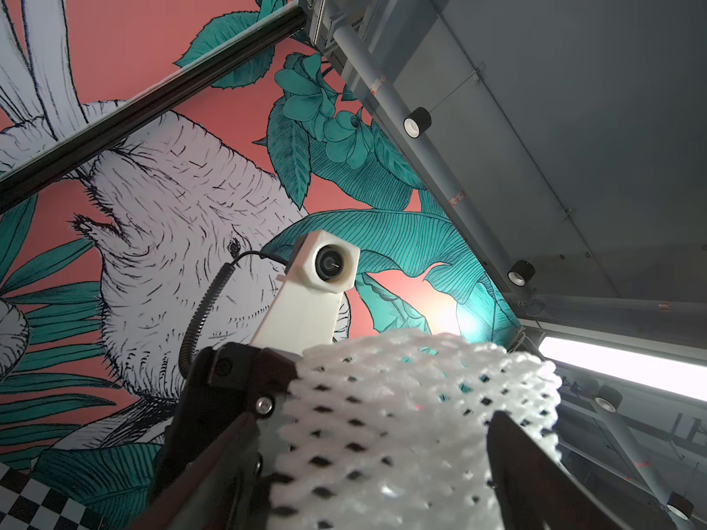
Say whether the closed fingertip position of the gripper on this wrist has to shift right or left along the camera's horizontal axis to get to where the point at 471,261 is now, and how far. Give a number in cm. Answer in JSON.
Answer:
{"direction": "right", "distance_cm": 32.7}

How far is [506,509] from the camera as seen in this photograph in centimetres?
8.1

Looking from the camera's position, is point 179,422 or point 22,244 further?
point 22,244

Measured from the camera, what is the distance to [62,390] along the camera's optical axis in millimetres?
584

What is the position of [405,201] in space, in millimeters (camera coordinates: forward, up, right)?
(774, 157, 139)

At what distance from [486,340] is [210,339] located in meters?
0.70

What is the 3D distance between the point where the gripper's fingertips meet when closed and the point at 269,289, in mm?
619

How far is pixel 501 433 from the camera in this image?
0.273ft

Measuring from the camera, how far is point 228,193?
676 millimetres

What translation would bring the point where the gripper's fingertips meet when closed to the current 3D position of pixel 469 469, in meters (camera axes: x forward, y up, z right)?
(0.001, -0.015, 0.033)

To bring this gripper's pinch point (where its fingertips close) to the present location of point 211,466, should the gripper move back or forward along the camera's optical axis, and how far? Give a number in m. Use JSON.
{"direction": "back", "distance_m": 0.022}

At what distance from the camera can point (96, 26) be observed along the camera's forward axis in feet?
1.54

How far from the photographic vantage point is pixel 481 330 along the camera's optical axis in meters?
0.83

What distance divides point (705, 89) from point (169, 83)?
2.61 meters

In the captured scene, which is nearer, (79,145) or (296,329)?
(296,329)

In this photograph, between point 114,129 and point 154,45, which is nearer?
point 154,45

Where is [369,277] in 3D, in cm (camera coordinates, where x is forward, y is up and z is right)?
(74.0, -2.8, 4.2)

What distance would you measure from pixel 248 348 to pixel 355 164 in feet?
2.16

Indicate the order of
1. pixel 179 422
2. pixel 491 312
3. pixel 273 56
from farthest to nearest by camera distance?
pixel 491 312
pixel 273 56
pixel 179 422

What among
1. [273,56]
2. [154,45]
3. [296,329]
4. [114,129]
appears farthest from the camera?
[273,56]

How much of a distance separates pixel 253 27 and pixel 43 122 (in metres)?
0.44

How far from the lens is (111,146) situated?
626 millimetres

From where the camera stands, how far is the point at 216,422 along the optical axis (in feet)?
0.46

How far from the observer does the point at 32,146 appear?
0.55 m

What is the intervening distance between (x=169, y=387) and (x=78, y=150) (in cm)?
46.4

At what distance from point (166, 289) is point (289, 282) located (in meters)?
0.56

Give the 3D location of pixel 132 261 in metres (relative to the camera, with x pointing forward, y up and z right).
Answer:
(0.624, 0.007, -0.442)
